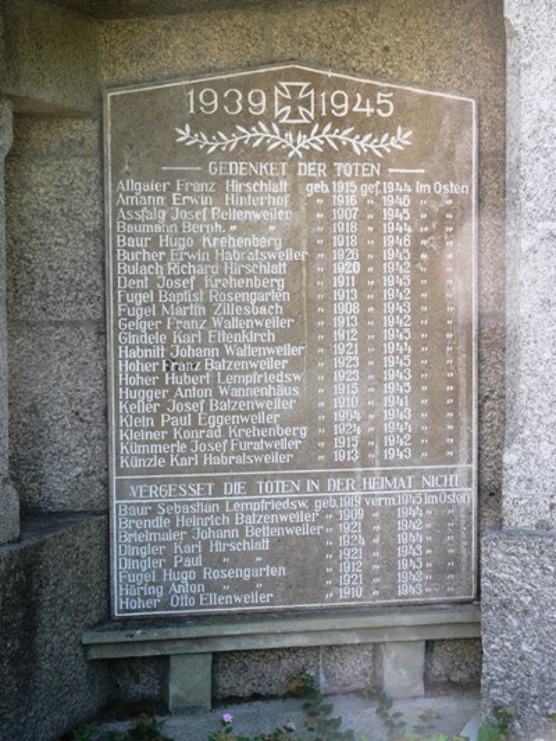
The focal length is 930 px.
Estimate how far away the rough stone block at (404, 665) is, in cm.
389.5
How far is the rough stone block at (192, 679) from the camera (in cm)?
380.9
